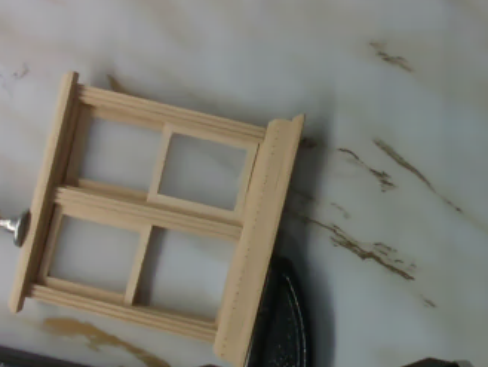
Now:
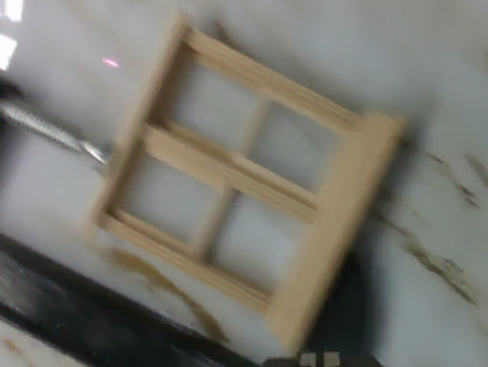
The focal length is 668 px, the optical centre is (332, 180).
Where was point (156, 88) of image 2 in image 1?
[57, 147]
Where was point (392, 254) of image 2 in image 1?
[324, 252]
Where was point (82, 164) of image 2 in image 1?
[1, 241]
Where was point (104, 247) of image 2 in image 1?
[39, 318]
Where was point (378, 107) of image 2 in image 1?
[281, 116]
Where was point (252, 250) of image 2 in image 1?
[190, 284]
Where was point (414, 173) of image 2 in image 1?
[328, 170]
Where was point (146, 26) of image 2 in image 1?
[38, 93]
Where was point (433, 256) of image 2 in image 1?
[366, 245]
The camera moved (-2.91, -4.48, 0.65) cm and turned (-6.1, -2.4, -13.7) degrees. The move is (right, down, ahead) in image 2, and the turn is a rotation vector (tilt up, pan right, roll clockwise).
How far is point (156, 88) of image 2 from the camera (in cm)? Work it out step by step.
In image 1: (57, 147)
Lens distortion: small
With the camera's turn undone = (57, 147) rotated by (6.1, 2.4, 13.7) degrees = (109, 16)
Shift in y = 16 - 88 = -72 px
Pixels from centre = 16 - 180 = -164 px
Depth = (focal length · move down - pixels from centre · move ahead) / shift = (668 · (-4.48) - (-164) · 0.65) / (-72) = (-2992.64 - (-106.6)) / (-72) = -2886.04 / (-72) = 40.1 cm
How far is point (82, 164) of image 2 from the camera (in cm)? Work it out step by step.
In image 1: (1, 241)
Lens distortion: small
With the camera's turn undone = (1, 241) rotated by (6.1, 2.4, 13.7) degrees = (38, 95)
Shift in y = 95 - 164 = -69 px
Pixels from centre = 95 - 180 = -85 px
Depth = (focal length · move down - pixels from centre · move ahead) / shift = (668 · (-4.48) - (-85) · 0.65) / (-69) = (-2992.64 - (-55.25)) / (-69) = -2937.39 / (-69) = 42.6 cm
